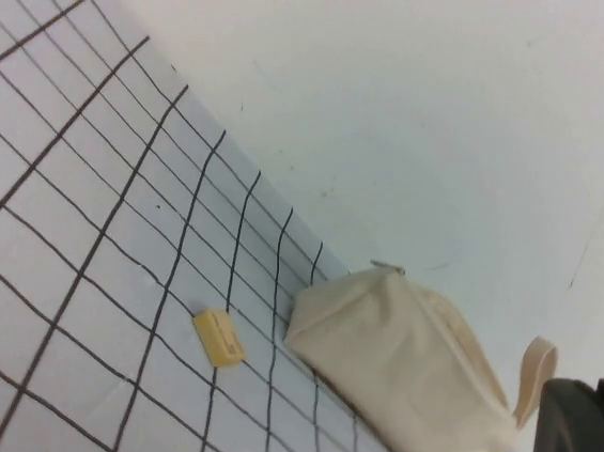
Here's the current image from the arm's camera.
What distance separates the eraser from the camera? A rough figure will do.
0.39 meters
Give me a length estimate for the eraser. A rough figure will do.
0.04 meters
